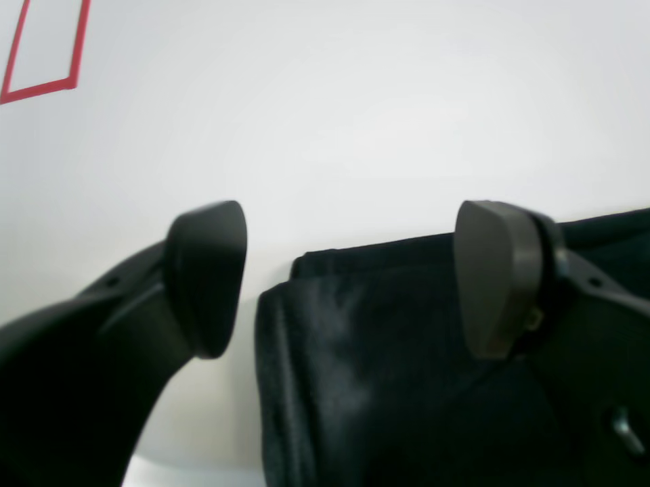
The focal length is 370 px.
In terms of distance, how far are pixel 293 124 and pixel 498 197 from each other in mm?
135

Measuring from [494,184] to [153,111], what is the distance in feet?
0.81

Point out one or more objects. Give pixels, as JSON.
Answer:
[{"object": "T-shirt", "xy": [393, 378]}]

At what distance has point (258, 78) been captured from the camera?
0.852 feet

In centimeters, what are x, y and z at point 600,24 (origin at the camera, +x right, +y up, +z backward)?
(14.6, 11.7, -18.1)

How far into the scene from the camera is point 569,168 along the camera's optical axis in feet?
0.57

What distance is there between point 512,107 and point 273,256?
0.16 meters

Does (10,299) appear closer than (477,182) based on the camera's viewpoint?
No

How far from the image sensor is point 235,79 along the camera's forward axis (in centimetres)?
26.6

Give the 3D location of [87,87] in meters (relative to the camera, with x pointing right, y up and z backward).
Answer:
(-0.190, 0.126, -0.315)

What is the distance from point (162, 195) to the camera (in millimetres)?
266

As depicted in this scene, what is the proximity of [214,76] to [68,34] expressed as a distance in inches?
6.37

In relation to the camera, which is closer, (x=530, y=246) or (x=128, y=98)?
(x=530, y=246)

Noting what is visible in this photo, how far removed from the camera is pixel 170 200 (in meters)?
0.26

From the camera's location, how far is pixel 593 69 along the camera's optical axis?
0.18 m

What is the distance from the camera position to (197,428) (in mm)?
223

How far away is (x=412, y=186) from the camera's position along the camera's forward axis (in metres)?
0.20
